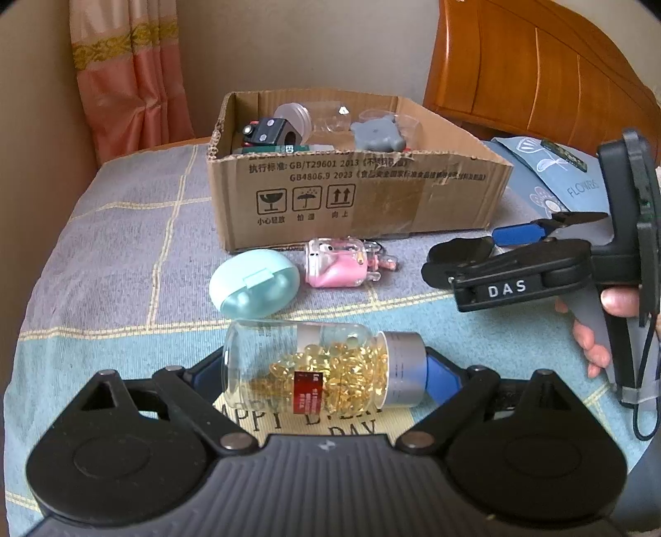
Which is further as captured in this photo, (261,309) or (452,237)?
(452,237)

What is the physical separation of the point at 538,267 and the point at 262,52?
2.971 ft

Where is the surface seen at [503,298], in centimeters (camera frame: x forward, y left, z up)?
(14.4, -9.3, -1.1)

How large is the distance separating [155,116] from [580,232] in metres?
0.708

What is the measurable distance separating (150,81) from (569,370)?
0.767 metres

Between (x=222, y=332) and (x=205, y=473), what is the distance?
5.51 inches

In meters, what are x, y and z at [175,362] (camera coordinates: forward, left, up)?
(0.164, 0.092, -0.051)

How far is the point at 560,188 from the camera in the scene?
596mm

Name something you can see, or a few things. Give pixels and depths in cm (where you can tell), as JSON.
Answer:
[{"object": "pink curtain", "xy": [124, 83], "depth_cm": 41.7}, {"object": "cardboard box", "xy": [351, 198], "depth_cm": 21.5}, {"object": "pink clear keychain case", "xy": [336, 264]}, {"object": "mint oval case", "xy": [254, 282], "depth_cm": 18.5}, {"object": "wooden headboard", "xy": [536, 74], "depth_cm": 66.0}]

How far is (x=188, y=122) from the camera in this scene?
647mm

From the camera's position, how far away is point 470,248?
0.236 m

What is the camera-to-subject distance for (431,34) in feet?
2.308

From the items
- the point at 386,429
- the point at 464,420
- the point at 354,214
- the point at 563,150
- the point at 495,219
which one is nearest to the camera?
the point at 464,420

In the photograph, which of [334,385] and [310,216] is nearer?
[334,385]

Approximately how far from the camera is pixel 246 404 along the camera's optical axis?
0.118 meters

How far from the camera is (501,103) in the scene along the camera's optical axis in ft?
2.354

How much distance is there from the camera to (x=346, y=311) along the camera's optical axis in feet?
0.666

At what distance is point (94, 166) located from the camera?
54.6 cm
